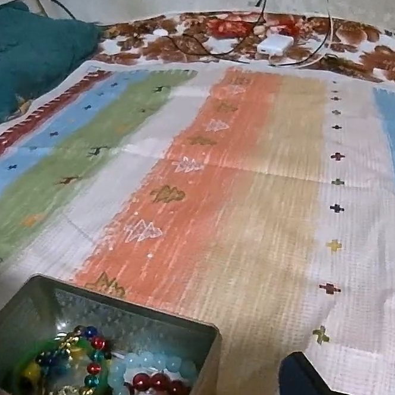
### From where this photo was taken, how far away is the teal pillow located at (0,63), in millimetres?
Roughly 776 millimeters.

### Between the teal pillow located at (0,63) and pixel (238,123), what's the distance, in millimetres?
Roughly 616 millimeters.

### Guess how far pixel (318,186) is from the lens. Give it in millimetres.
Roughly 427 millimeters.

